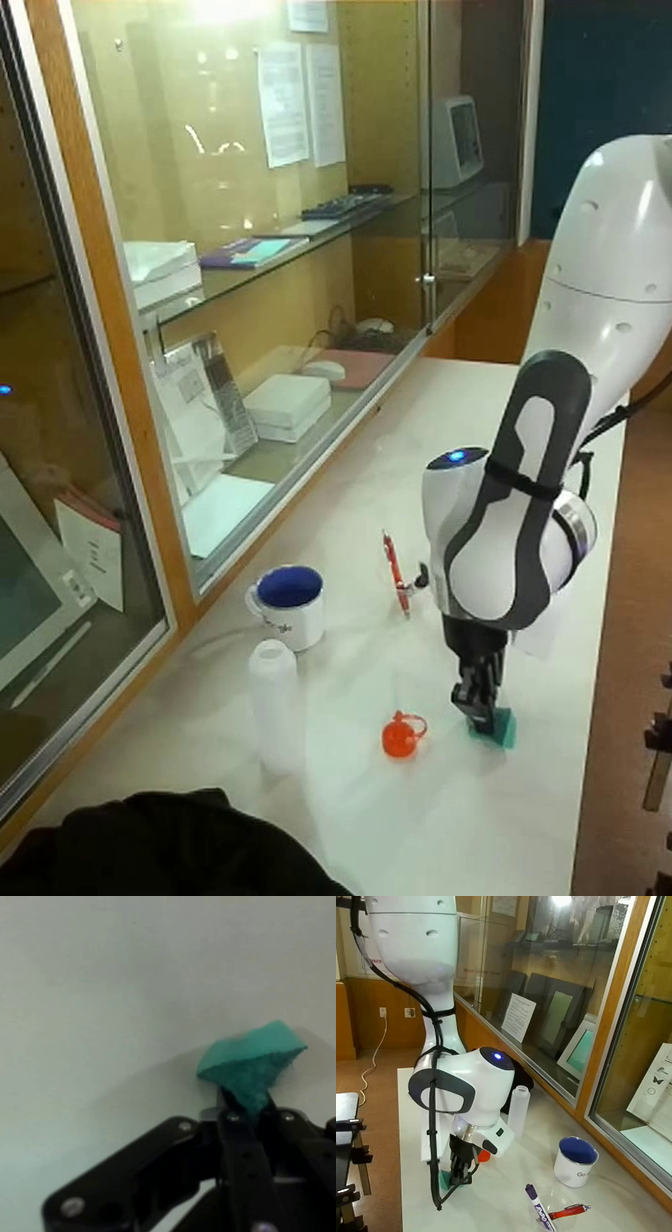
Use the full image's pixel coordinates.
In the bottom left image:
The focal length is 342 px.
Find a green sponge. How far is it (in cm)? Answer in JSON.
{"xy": [253, 1054], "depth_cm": 14.4}
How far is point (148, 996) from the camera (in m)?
0.163
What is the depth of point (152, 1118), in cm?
17.4
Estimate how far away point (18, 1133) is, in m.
0.167
